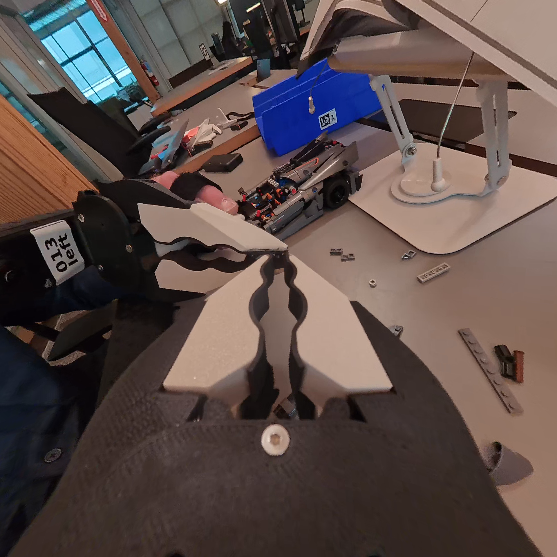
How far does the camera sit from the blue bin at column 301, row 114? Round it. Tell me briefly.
About 20 inches.
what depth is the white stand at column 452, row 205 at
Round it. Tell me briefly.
Close to 11 inches.
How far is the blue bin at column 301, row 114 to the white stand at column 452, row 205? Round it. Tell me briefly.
Looks like 15 inches.
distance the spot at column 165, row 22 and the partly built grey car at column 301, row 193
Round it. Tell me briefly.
Looks like 288 inches.
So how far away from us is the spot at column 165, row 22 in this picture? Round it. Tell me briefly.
192 inches or so.
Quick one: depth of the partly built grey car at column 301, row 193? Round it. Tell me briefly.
Roughly 14 inches from the viewpoint.
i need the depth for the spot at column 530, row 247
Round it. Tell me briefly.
About 9 inches.
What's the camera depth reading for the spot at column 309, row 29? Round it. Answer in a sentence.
The depth is 128 inches.
